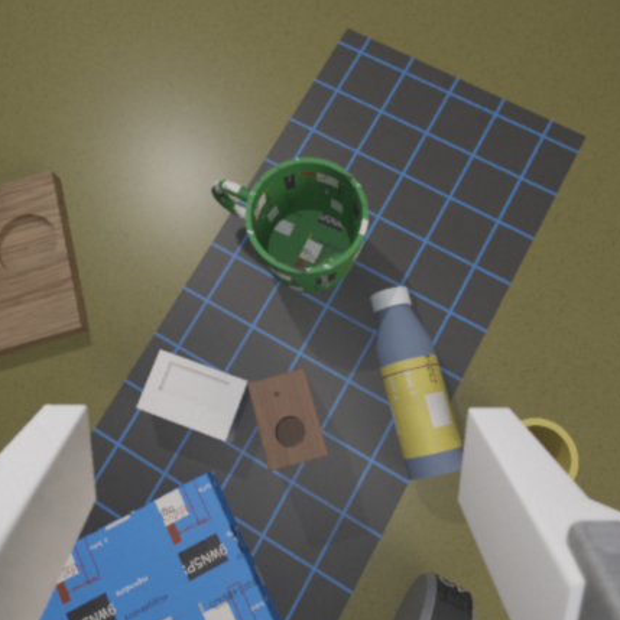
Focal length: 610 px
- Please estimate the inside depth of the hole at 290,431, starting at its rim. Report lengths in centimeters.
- 2.1cm
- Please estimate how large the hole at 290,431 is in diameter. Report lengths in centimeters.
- 2.1cm
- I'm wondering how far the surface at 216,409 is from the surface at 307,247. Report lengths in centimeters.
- 15.5cm
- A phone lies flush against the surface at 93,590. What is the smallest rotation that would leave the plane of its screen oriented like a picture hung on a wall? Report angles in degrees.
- 90°
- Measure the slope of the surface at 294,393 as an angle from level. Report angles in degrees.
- 0°
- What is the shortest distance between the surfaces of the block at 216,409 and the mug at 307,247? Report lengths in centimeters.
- 8.1cm
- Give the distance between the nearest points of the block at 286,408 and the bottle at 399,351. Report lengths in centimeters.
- 5.4cm
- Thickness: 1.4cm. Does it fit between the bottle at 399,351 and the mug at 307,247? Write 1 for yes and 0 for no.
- 1
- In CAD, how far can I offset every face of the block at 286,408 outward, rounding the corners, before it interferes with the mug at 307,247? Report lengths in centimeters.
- 6.4cm
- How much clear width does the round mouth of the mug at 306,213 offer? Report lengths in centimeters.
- 8.1cm
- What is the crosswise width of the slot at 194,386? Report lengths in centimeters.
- 2.3cm
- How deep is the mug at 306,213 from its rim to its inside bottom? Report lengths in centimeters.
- 8.0cm
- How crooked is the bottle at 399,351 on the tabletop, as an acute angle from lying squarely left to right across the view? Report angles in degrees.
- 77°
